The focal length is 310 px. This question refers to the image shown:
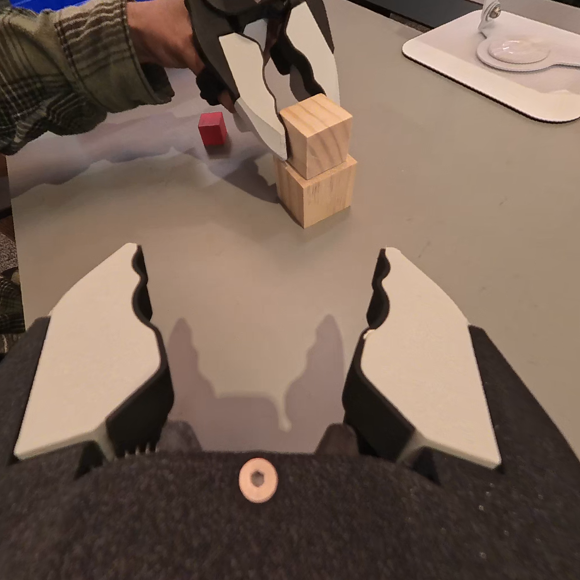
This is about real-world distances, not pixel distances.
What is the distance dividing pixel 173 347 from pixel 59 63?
0.847ft

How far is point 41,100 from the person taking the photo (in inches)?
9.86

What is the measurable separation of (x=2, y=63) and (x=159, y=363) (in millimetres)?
332

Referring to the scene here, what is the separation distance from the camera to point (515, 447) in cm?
6.5

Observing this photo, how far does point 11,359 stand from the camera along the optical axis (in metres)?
0.068

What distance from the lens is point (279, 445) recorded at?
20.5 cm

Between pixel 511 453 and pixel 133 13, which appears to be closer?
pixel 511 453

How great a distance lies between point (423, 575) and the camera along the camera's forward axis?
0.046 metres

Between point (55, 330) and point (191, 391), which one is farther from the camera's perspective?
point (191, 391)

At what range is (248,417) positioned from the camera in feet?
0.696

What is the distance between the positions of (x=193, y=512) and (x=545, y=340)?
0.257m

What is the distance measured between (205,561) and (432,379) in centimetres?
5.6

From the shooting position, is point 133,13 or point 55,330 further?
point 133,13

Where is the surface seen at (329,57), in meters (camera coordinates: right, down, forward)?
(0.028, -0.179, 0.229)

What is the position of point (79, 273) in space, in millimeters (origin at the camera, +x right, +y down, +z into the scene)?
(-198, -16, 270)

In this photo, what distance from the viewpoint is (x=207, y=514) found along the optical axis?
0.047 meters

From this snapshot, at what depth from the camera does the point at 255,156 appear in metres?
0.333

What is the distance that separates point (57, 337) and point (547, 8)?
67.6 centimetres

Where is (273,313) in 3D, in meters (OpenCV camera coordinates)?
(-0.015, 0.017, 0.246)

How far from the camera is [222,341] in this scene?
0.777 ft

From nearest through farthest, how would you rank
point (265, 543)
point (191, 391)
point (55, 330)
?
point (265, 543)
point (55, 330)
point (191, 391)

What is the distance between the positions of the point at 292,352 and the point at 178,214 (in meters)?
0.179

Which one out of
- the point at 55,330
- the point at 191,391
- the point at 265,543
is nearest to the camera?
the point at 265,543
